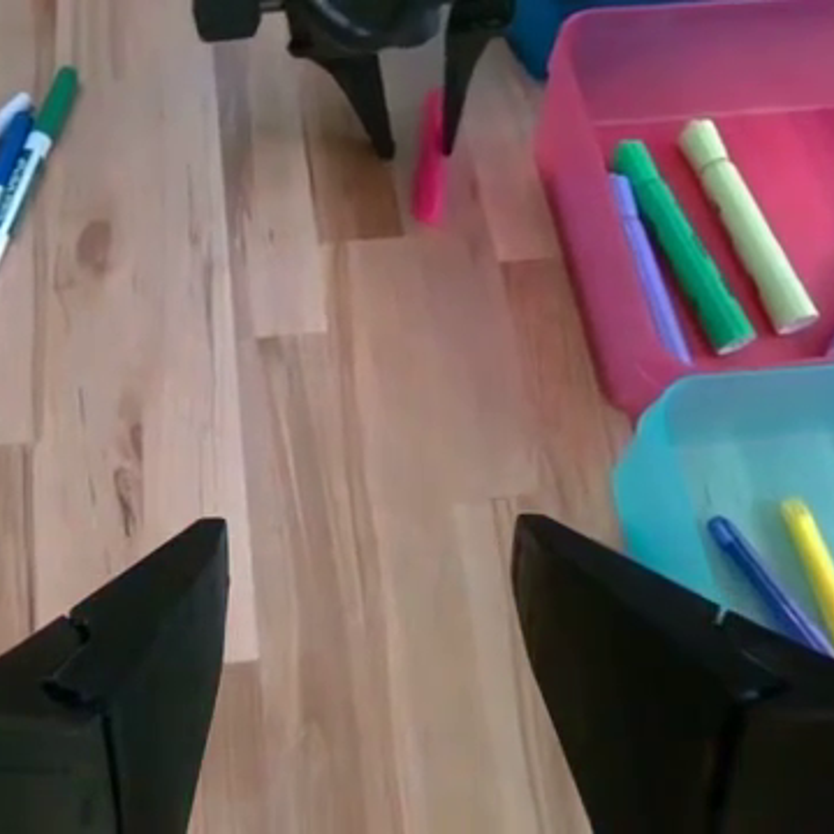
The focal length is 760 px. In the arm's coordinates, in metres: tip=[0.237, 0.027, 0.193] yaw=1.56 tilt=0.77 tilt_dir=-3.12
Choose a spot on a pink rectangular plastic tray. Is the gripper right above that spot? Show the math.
Pink rectangular plastic tray: pixel (571, 140)
Going straight down, the gripper lands at: (354, 667)
Error right in the picture: about 0.102 m
Error up in the picture: about 0.223 m
Picture right, in the arm's axes = (cos(yaw), sin(yaw)) = (cos(1.56), sin(1.56)) = (0.011, 1.000)
Picture up, in the arm's axes = (-sin(yaw), cos(yaw)) = (-1.000, 0.011)
Move = error right * picture right + error up * picture up = 0.102 * (0.011, 1.000) + 0.223 * (-1.000, 0.011) = (-0.222, 0.104) m
Goal = tip + move = (0.237, 0.027) + (-0.222, 0.104) = (0.015, 0.131) m
Distance to move = sqrt((-0.222)^2 + 0.104^2) = 0.245 m
Lined up (within 0.02 m)? 0.245 >= 0.02, so no
